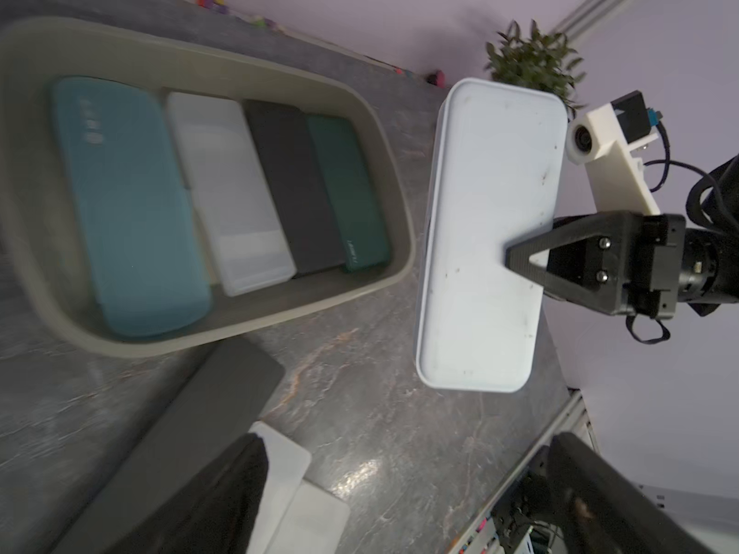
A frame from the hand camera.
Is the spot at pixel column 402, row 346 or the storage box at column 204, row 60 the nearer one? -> The storage box at column 204, row 60.
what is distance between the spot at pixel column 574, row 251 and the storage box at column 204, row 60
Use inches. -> About 14.6 inches.
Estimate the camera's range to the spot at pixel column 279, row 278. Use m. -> About 0.350 meters.
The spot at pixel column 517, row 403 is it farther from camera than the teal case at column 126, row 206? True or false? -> True.
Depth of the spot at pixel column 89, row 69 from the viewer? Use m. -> About 0.293 meters.
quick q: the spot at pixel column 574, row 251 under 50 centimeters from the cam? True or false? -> True.
